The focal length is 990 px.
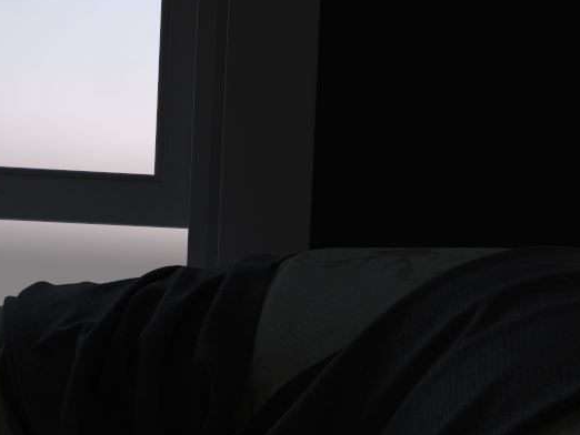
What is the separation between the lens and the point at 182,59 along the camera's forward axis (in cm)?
205

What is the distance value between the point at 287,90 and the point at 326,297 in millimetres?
817

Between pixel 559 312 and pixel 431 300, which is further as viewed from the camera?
pixel 431 300

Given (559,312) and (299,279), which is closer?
(559,312)

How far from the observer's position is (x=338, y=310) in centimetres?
119

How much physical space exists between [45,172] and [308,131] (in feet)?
1.76

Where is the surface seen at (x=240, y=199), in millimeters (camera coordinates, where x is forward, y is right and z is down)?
(1949, -95, -35)

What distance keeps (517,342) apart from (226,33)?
126cm

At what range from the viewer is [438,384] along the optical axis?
3.12 feet

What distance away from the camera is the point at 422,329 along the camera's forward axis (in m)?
1.05

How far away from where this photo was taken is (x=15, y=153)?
6.73 ft

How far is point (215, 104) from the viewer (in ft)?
6.59

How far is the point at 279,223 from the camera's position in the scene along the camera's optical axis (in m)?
1.95

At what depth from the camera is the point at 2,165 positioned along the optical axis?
6.73 feet

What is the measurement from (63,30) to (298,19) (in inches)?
19.0

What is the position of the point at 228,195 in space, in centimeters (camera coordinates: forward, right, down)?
(195, -12, -4)

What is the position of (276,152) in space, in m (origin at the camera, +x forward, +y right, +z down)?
(1.96, -0.03, -0.13)

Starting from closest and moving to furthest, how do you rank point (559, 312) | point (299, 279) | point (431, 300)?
1. point (559, 312)
2. point (431, 300)
3. point (299, 279)

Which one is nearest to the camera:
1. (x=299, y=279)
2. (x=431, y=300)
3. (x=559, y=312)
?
(x=559, y=312)

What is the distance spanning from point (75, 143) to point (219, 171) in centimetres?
31

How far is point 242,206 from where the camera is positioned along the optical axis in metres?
1.95

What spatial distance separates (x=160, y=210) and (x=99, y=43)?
1.19 ft
